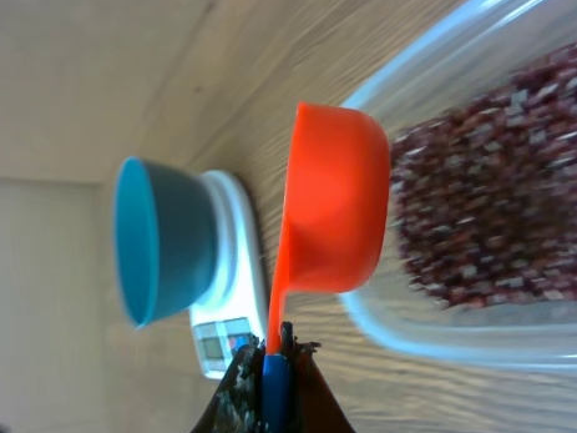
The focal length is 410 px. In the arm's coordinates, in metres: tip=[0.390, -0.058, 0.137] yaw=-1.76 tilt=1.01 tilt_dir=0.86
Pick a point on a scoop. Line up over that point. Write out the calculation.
Scoop: pixel (337, 166)
Spot straight below the gripper: (523, 306)
Gap right in the picture ≈ -0.002 m
Gap up in the picture ≈ 0.049 m
Picture right, in the arm's axes = (cos(yaw), sin(yaw)) = (cos(-1.76), sin(-1.76)) = (-0.188, -0.982)
Picture up, in the arm's axes = (-sin(yaw), cos(yaw)) = (0.982, -0.188)
Move = gap right × picture right + gap up × picture up = -0.002 × (-0.188, -0.982) + 0.049 × (0.982, -0.188) = (0.048, -0.007) m
Goal = tip + move = (0.390, -0.058) + (0.048, -0.007) = (0.438, -0.065) m
Distance to move = √(0.048² + (-0.007)²) = 0.049 m
Lined up to begin with (within 0.02 m)? 0.049 ≥ 0.02, so no
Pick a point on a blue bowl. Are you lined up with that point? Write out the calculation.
Blue bowl: pixel (166, 233)
Spot straight below the gripper: (523, 306)
Gap right in the picture ≈ -0.254 m
Gap up in the picture ≈ 0.025 m
Picture right, in the arm's axes = (cos(yaw), sin(yaw)) = (cos(-1.76), sin(-1.76)) = (-0.188, -0.982)
Picture up, in the arm's axes = (-sin(yaw), cos(yaw)) = (0.982, -0.188)
Move = gap right × picture right + gap up × picture up = -0.254 × (-0.188, -0.982) + 0.025 × (0.982, -0.188) = (0.072, 0.245) m
Goal = tip + move = (0.390, -0.058) + (0.072, 0.245) = (0.462, 0.187) m
Distance to move = √(0.072² + 0.245²) = 0.255 m
Lined up (within 0.02 m)? 0.255 ≥ 0.02, so no
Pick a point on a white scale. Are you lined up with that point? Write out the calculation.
White scale: pixel (229, 310)
Spot straight below the gripper: (523, 306)
Gap right in the picture ≈ -0.282 m
Gap up in the picture ≈ -0.053 m
Picture right, in the arm's axes = (cos(yaw), sin(yaw)) = (cos(-1.76), sin(-1.76)) = (-0.188, -0.982)
Picture up, in the arm's axes = (-sin(yaw), cos(yaw)) = (0.982, -0.188)
Move = gap right × picture right + gap up × picture up = -0.282 × (-0.188, -0.982) + (-0.053) × (0.982, -0.188) = (0.001, 0.287) m
Goal = tip + move = (0.390, -0.058) + (0.001, 0.287) = (0.391, 0.229) m
Distance to move = √(0.001² + 0.287²) = 0.287 m
Lined up (within 0.02 m)? 0.287 ≥ 0.02, so no
